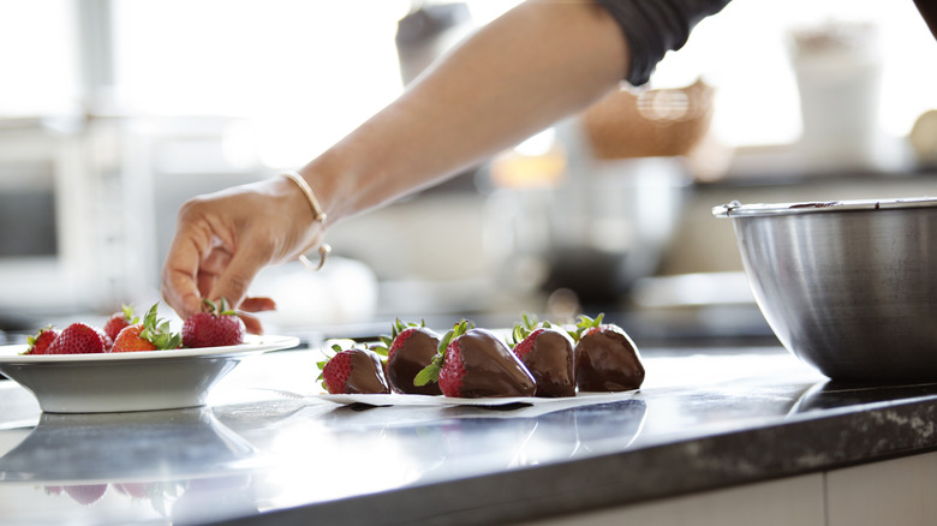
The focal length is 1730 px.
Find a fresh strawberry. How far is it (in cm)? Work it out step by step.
Pixel: (476, 366)
Opposite edges: (435, 357), (536, 383)
Apparent span = sqrt((536 - 435)^2 + (383 - 357)^2) = 104 px
Real span: about 4.8 cm
Depth = focal length * real span / apparent span = 1730 * 4.8 / 104 = 79.8 cm
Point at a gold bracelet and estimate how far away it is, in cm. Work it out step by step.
Pixel: (315, 219)
Opposite edges: (297, 172), (321, 268)
Apparent span = sqrt((321 - 297)^2 + (268 - 172)^2) = 99 px
Real span: about 5.5 cm
Depth = focal length * real span / apparent span = 1730 * 5.5 / 99 = 96.1 cm
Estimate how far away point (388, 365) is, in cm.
83.5
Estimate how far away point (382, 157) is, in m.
0.980
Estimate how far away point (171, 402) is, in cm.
84.4
